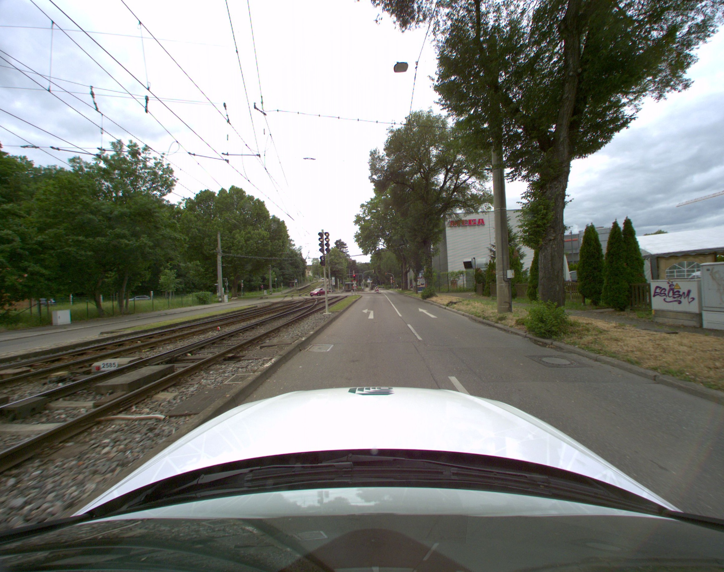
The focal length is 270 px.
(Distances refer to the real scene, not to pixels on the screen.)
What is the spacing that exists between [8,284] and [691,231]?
34.8 m

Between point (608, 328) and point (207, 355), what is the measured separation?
9720mm

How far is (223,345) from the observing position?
7.80 metres

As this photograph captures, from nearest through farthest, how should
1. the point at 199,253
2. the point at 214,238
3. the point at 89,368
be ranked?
1. the point at 89,368
2. the point at 214,238
3. the point at 199,253

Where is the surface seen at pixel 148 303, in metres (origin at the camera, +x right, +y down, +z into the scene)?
(-23.90, 2.08, 29.62)

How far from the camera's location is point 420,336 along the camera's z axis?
7826mm

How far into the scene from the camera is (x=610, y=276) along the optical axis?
10.00 metres

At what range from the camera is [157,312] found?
84.6ft

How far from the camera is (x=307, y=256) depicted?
43.7 m

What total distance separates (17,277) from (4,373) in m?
16.7

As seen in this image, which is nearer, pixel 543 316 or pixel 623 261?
pixel 543 316

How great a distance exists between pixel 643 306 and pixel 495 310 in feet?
14.7

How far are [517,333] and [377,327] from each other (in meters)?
4.43

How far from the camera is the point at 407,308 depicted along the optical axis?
17615mm

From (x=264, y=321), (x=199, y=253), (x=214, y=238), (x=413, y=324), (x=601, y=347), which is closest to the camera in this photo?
(x=601, y=347)

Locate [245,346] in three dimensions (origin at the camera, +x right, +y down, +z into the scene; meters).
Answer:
(-3.23, 1.63, 7.18)

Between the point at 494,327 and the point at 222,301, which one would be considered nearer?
the point at 494,327

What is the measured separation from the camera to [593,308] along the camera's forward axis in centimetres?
1118

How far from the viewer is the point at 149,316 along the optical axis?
22306 mm

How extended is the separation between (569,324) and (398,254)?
4482 cm

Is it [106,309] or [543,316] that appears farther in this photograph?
[106,309]

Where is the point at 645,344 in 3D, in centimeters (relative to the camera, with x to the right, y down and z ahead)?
(528, 113, 514)

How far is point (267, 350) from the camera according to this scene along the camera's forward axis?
6.29 metres
